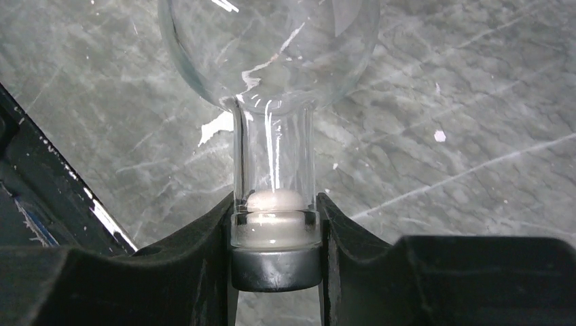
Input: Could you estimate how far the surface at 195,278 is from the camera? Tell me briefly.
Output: Its depth is about 6.9 cm.
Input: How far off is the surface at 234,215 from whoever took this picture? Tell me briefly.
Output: The camera is 10.7 cm from the surface at 234,215.
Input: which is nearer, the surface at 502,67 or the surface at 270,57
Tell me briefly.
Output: The surface at 270,57 is closest.
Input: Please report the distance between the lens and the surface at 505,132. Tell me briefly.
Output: 17.6 cm, roughly.
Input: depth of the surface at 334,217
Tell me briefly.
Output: It's roughly 10.3 cm from the lens.
